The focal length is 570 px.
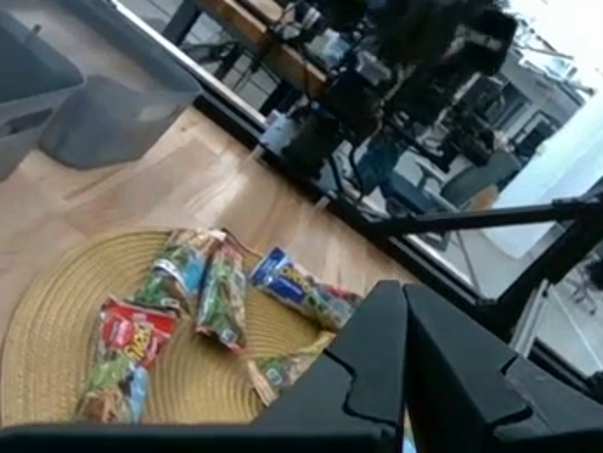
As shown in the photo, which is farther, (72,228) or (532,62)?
(532,62)

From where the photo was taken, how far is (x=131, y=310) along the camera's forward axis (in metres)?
0.338

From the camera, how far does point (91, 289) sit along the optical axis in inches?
13.49

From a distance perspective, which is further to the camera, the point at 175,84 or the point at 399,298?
the point at 175,84

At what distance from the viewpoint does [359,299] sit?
0.522 metres

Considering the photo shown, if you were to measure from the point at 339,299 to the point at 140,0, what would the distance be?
293.9 centimetres

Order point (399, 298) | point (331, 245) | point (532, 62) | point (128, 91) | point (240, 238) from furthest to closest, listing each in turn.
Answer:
1. point (532, 62)
2. point (331, 245)
3. point (240, 238)
4. point (128, 91)
5. point (399, 298)

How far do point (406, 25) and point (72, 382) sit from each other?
1.481 feet

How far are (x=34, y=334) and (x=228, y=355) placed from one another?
0.118 meters

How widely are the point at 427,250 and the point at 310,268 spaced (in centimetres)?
28.0

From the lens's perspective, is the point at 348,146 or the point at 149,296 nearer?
the point at 149,296

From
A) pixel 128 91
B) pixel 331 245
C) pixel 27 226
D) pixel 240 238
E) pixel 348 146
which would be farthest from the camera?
pixel 348 146

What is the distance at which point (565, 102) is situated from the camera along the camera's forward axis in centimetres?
353.8

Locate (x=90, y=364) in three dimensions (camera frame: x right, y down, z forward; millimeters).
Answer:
(-106, 70, 299)

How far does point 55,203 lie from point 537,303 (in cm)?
59.0

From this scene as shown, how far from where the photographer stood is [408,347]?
8.3 cm

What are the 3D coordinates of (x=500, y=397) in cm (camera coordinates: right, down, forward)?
(2.2, 1.9, 6.1)

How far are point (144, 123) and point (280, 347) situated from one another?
20.4 centimetres

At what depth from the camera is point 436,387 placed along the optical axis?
2.94 inches

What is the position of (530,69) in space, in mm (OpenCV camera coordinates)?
(1528, -1050, 3616)

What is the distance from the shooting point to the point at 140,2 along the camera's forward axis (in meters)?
3.017

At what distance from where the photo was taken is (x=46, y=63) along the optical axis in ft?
1.277

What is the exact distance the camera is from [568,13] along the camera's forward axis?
348.6 cm
